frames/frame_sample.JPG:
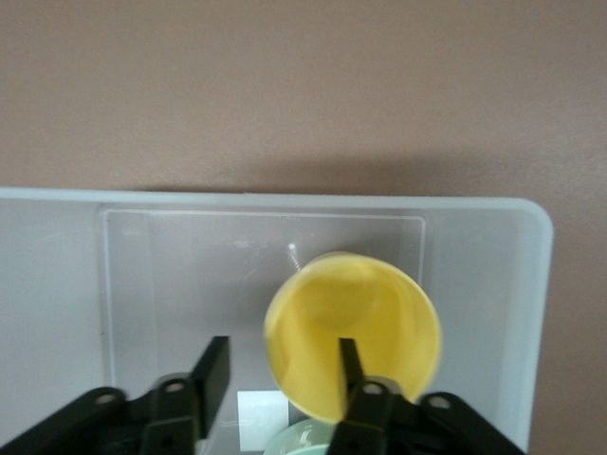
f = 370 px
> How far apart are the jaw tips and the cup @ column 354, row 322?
Roughly 7.3 centimetres.
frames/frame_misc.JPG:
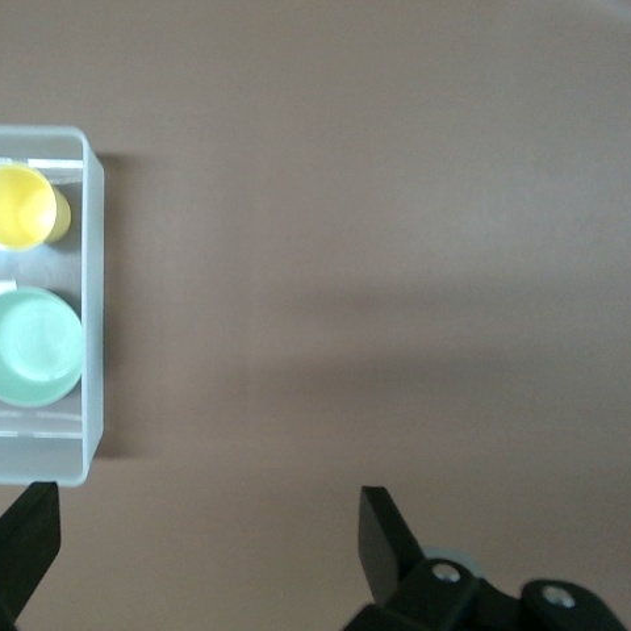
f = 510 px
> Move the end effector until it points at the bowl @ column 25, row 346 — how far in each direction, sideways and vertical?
Left 22.7 centimetres, up 0.1 centimetres.
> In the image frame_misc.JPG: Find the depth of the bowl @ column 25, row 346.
Roughly 55.1 centimetres.
